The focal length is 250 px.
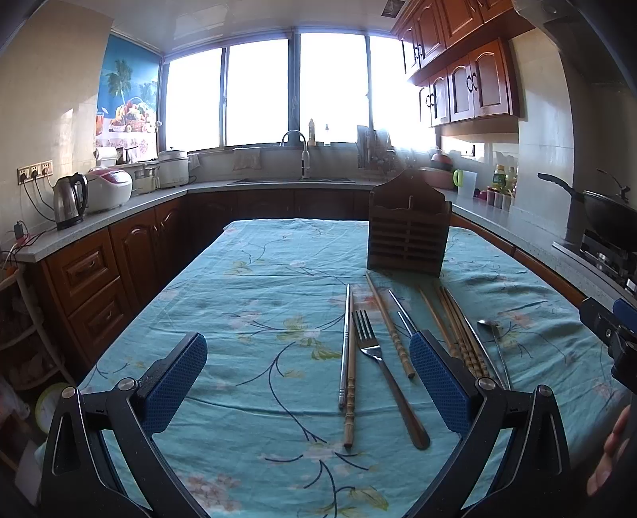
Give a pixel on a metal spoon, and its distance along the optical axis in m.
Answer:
(497, 336), 0.238 m

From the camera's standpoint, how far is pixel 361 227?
0.68 metres

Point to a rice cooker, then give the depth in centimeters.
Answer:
(108, 187), 83.9 centimeters

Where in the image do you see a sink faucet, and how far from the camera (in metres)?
[305,159], 1.691 metres

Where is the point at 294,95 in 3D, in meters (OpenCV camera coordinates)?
(-0.110, -1.434, 1.774)

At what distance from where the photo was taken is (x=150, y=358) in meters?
0.22

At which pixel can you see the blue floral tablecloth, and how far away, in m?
[247, 303], 0.331 m

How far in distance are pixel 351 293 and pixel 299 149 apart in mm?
1705

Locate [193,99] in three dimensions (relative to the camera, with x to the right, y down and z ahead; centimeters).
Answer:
(-107.4, -153.7, 178.3)

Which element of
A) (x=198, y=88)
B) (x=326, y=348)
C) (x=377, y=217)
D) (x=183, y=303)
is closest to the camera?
(x=326, y=348)

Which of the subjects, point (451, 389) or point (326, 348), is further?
point (326, 348)

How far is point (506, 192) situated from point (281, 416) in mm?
1282

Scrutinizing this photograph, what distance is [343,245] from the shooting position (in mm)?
550

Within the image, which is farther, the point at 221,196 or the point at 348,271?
the point at 221,196

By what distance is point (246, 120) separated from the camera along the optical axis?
1.89 m

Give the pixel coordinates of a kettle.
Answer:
(70, 201)

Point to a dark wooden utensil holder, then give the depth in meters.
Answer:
(408, 231), 0.392 meters

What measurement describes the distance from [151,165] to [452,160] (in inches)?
95.45

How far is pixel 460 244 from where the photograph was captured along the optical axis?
0.57 m

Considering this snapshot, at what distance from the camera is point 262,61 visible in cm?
165.6

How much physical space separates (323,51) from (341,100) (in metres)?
0.54

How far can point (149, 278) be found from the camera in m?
1.09

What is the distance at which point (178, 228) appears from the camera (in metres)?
1.36
